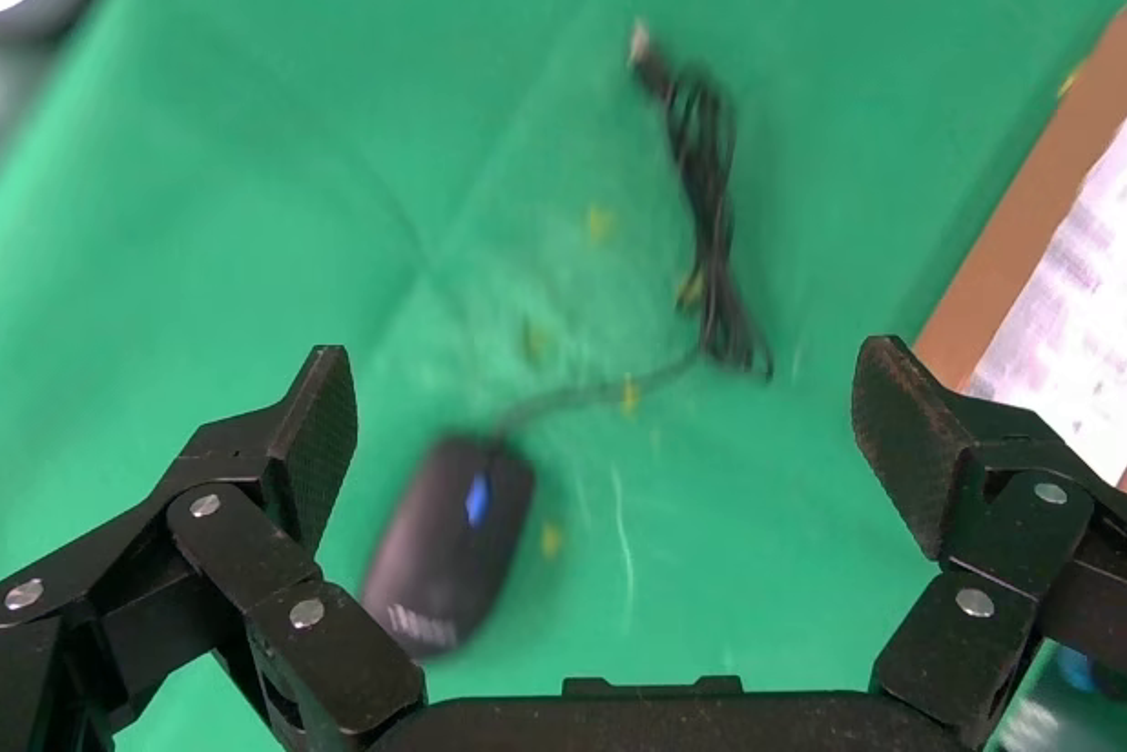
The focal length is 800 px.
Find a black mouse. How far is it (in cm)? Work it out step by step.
Location: (436, 574)
Opposite edges: (393, 519), (505, 572)
Apparent span = sqrt((505 - 393)^2 + (572 - 519)^2) = 124 px
True span ≈ 5.3 cm
Depth = focal length * true span / apparent span = 800 * 5.3 / 124 = 34.2 cm
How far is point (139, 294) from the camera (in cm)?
28.9
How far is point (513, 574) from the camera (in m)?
0.360
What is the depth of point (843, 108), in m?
0.356
